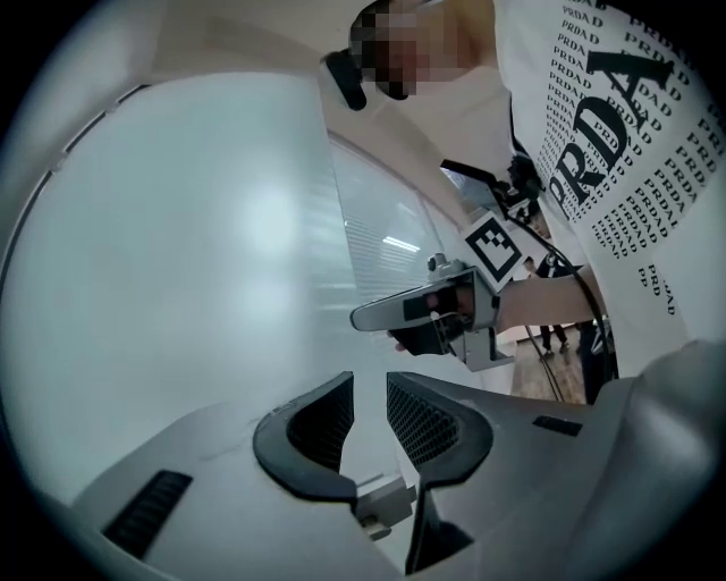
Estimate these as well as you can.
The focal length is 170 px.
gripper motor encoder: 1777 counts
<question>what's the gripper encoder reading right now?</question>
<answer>The gripper motor encoder reads 1777 counts.</answer>
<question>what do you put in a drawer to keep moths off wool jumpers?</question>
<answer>cedar blocks or lavender sachets</answer>
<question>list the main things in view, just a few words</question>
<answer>gripper jaws, person, printed white T-shirt, handheld device, square marker, cables, pale glossy panel</answer>
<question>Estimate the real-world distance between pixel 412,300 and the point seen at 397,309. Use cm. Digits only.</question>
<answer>1.5</answer>
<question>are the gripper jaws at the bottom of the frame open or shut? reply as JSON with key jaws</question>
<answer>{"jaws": "open"}</answer>
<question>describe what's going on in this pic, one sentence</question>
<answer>A wrist-level fisheye view shows a person in a white printed T-shirt holding a gripper device with a black-and-white square marker on it, next to a large pale glossy surface.</answer>
